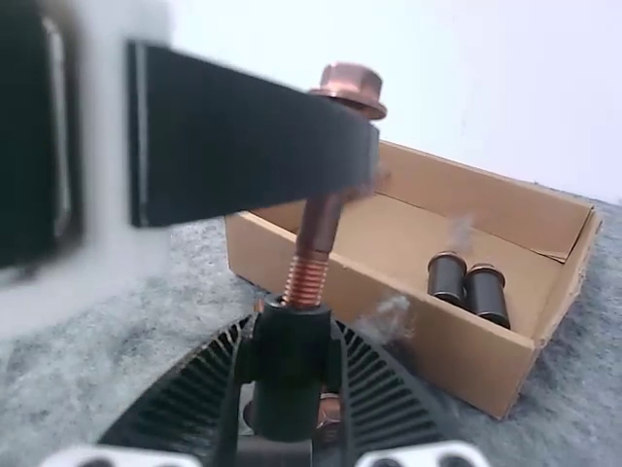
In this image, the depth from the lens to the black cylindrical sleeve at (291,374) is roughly 11.5 centimetres.
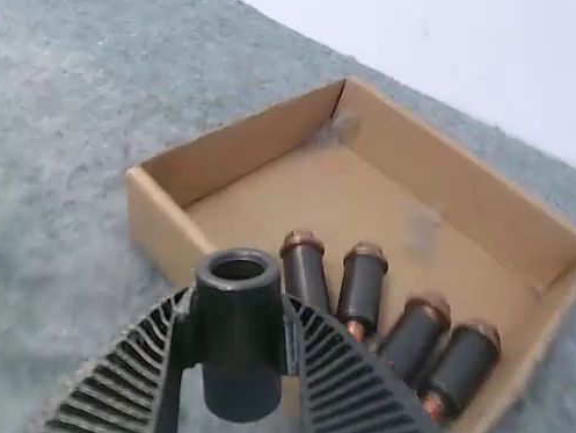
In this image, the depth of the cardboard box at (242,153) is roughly 27.0 centimetres.
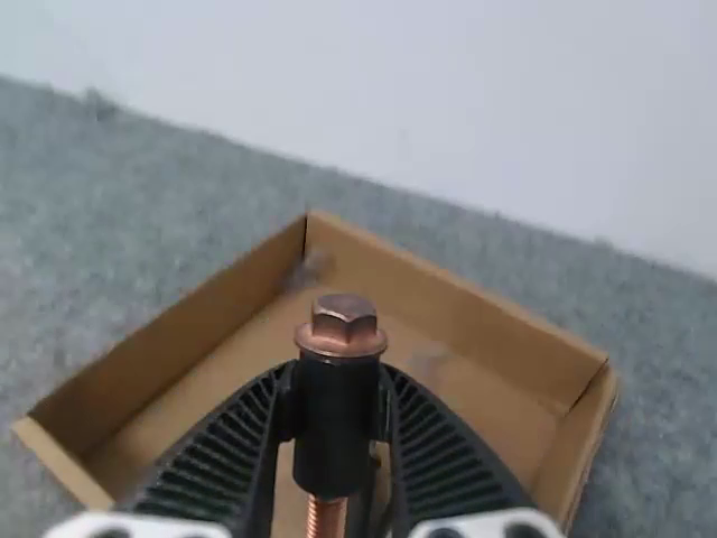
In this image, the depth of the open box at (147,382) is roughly 21.2 centimetres.
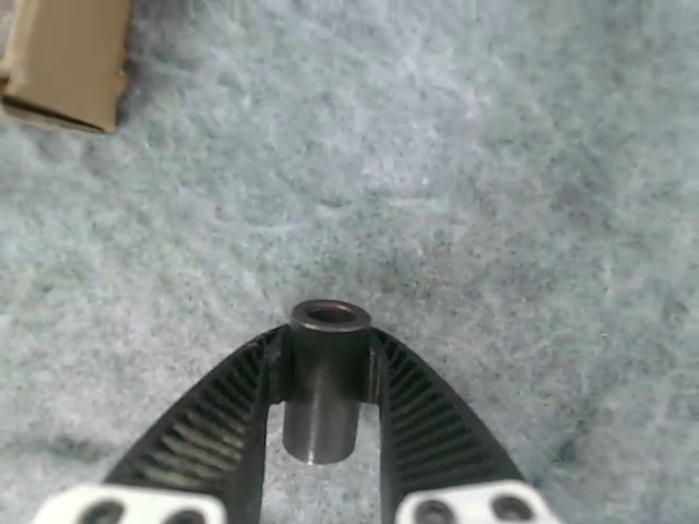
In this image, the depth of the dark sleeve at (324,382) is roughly 11.1 centimetres.
